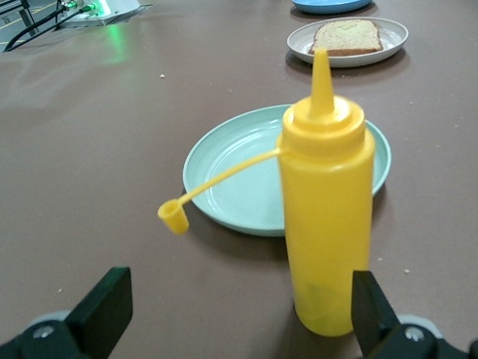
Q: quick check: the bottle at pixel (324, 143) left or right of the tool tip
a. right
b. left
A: a
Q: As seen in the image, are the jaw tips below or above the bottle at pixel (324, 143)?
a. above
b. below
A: b
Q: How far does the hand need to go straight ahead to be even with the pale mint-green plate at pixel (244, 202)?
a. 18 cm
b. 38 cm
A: a
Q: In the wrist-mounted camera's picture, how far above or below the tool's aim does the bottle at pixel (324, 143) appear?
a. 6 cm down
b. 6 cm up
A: b
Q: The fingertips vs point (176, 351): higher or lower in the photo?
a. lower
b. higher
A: b
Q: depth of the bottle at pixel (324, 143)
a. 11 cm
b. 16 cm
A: b
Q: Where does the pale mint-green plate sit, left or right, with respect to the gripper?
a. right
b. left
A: b
